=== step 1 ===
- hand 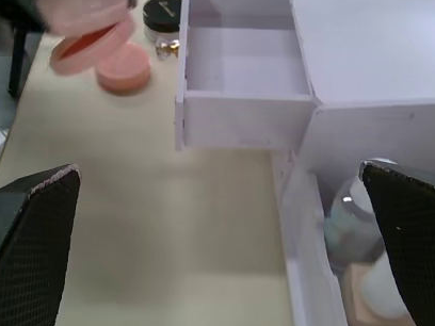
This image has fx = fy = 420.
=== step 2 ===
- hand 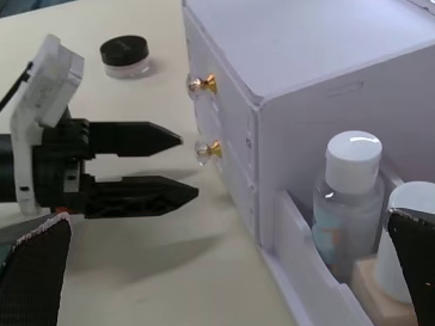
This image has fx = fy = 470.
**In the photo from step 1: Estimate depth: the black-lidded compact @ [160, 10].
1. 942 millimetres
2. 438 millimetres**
2.

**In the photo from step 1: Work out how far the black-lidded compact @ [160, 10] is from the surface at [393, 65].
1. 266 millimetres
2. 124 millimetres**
1.

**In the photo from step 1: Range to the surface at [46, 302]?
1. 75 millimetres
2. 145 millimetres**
1.

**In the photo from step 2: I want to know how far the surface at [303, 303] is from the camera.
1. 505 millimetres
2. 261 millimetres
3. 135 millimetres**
2.

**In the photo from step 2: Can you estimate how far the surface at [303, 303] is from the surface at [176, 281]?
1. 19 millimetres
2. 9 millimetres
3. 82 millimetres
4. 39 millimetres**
3.

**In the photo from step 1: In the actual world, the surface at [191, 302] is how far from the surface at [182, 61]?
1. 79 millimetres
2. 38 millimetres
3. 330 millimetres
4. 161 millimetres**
4.

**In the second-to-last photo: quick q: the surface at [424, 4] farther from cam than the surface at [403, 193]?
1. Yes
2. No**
1.

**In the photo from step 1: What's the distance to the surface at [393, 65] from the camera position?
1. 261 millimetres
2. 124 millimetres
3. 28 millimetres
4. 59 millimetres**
1.

